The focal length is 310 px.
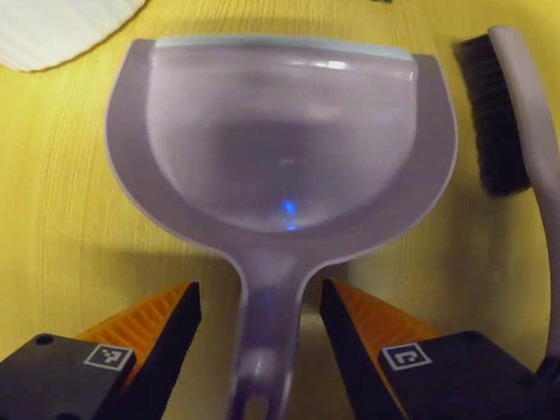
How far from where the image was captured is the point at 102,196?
0.17 metres

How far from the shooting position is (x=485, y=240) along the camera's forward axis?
184mm

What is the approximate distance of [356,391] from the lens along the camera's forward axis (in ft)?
0.28

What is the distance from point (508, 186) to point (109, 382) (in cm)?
25.0

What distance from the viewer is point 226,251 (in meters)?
0.14

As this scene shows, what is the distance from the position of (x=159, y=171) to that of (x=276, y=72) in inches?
3.86

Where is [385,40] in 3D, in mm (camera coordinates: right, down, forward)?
(86, -145, 191)

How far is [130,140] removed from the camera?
15.0cm

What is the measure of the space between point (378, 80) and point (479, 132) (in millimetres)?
93

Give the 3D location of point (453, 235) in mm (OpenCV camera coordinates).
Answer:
(118, 22, 183)

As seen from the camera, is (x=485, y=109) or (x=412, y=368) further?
(x=485, y=109)

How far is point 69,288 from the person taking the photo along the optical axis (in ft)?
0.55

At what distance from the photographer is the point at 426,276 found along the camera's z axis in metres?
0.18

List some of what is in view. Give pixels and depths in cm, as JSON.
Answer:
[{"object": "tabletop", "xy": [9, 177], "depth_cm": 16.9}]

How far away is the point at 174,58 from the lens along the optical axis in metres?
0.16

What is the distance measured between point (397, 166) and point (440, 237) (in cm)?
6.3

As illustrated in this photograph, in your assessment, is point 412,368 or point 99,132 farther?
point 99,132
